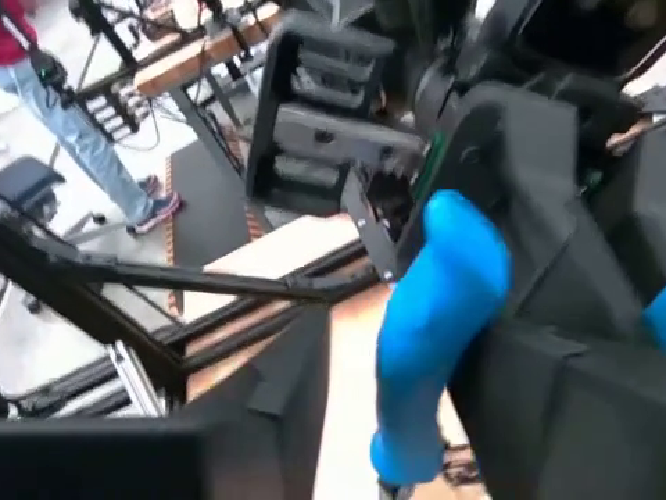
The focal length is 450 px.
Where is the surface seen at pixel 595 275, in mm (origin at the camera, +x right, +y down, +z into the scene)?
(54, 5, 91)

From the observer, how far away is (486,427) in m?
0.083

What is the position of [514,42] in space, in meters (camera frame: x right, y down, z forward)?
(0.054, -0.062, 0.132)

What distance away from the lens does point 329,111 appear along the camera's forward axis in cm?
14.0

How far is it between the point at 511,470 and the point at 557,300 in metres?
0.039

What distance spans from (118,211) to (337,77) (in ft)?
8.769

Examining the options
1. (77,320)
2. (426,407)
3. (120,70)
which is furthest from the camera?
(120,70)

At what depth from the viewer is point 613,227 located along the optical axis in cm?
10.8

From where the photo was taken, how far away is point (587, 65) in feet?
0.448

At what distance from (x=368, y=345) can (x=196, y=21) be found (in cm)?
159.2

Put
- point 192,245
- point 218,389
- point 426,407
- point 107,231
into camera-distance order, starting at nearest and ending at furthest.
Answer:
point 218,389 < point 426,407 < point 192,245 < point 107,231

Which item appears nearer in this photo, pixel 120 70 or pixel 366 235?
pixel 366 235

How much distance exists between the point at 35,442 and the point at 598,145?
6.12 inches

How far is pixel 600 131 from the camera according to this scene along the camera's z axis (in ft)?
0.446

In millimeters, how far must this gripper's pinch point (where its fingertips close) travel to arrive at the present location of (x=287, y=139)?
67

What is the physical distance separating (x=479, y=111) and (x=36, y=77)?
6.530 ft

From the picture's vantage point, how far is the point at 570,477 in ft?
0.189

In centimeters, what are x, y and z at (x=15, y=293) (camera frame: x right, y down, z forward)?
(-184.2, 25.4, 264.7)

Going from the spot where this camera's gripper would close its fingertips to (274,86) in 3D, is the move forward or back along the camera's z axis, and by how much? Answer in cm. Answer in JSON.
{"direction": "forward", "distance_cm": 2.3}

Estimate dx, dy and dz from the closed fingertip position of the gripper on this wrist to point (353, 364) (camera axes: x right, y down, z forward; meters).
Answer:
(0.010, 0.112, 0.402)

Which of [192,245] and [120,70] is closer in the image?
[120,70]

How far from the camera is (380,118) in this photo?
147mm

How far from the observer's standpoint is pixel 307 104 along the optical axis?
0.451 feet

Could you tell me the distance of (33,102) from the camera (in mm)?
1684

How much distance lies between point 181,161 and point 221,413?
2.994m

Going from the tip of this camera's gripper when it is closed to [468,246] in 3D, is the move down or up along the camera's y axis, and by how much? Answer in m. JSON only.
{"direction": "up", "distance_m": 0.019}

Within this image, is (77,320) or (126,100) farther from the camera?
(126,100)
